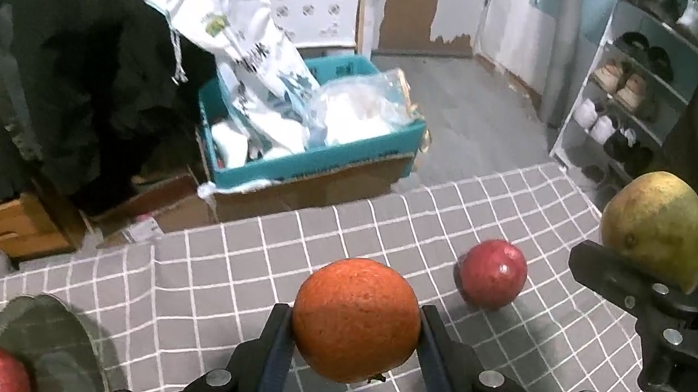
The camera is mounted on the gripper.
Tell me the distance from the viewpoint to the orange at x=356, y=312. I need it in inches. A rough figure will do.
4
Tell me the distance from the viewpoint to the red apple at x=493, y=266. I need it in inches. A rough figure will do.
12
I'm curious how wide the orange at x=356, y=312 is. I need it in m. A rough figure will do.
0.04
